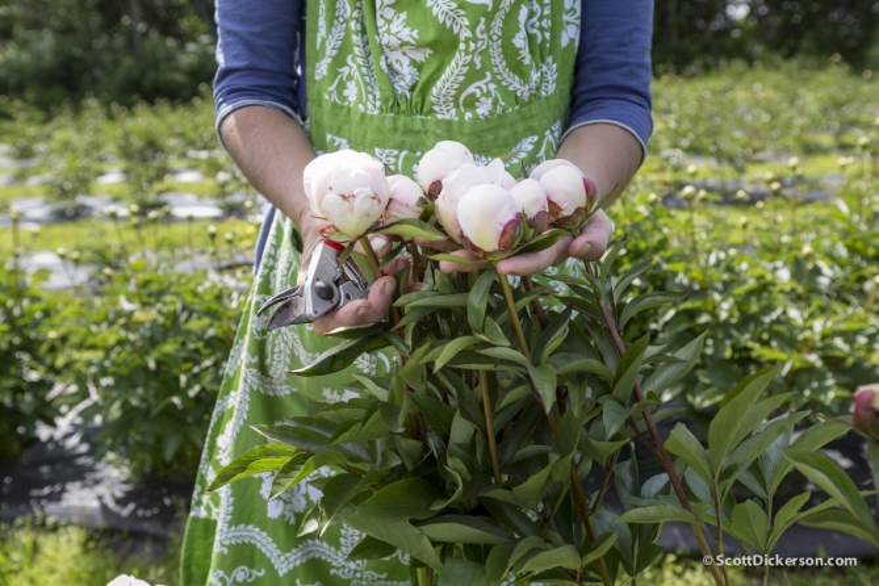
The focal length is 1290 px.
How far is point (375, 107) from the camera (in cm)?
166.8
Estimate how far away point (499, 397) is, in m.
1.209
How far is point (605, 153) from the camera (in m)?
1.600
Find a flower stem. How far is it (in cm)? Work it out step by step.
Location: (490, 427)
Opposite edges: (481, 371), (498, 485)
Apparent size = √((498 - 481)² + (485 - 371)²) = 115 px
Real size ≈ 10.4 cm
Distance from the camera = focal length · real size / apparent size = 1290 · 10.4 / 115 = 116.7 cm
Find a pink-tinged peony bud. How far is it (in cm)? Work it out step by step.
Location: (347, 192)
Opposite edges: (330, 154), (364, 231)
Apparent size = √((364 - 330)² + (231 - 154)²) = 84 px
Real size ≈ 7.4 cm
Distance from the camera = focal length · real size / apparent size = 1290 · 7.4 / 84 = 113.6 cm
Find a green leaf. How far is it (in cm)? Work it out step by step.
Location: (736, 417)
Opposite edges: (711, 467), (765, 369)
Apparent size = √((765 - 711)² + (467 - 369)²) = 112 px
Real size ≈ 9.6 cm
Distance from the camera = focal length · real size / apparent size = 1290 · 9.6 / 112 = 110.6 cm
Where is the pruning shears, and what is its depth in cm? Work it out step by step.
Location: (318, 289)
Opposite edges: (266, 326), (355, 263)
Apparent size = √((355 - 266)² + (326 - 263)²) = 109 px
Real size ≈ 10.6 cm
Distance from the camera = focal length · real size / apparent size = 1290 · 10.6 / 109 = 125.4 cm
